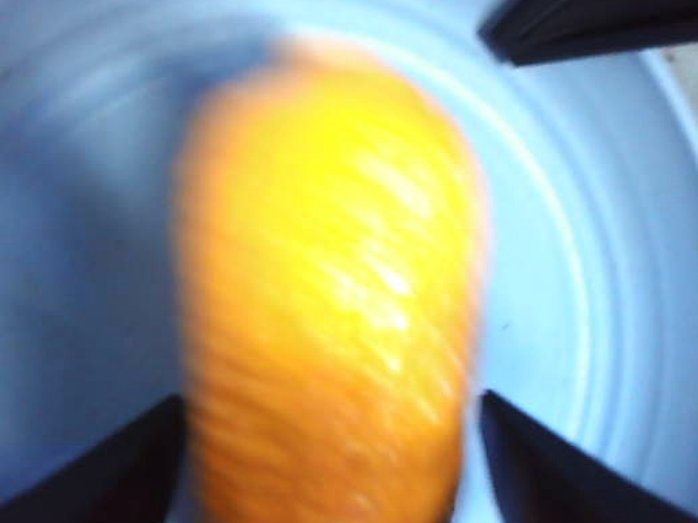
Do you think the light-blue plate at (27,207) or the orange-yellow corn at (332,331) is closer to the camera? orange-yellow corn
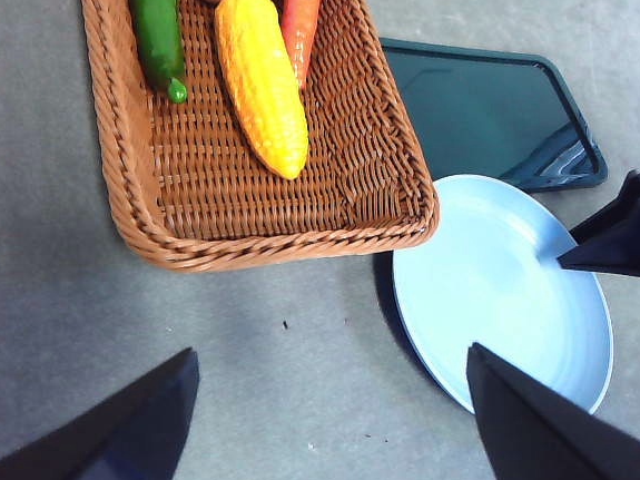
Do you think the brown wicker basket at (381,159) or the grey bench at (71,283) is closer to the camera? grey bench
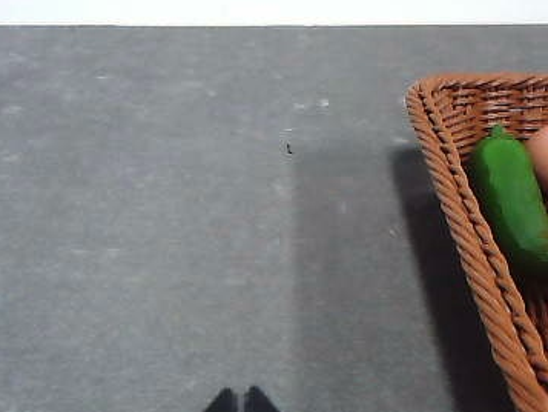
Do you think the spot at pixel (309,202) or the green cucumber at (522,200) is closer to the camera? green cucumber at (522,200)
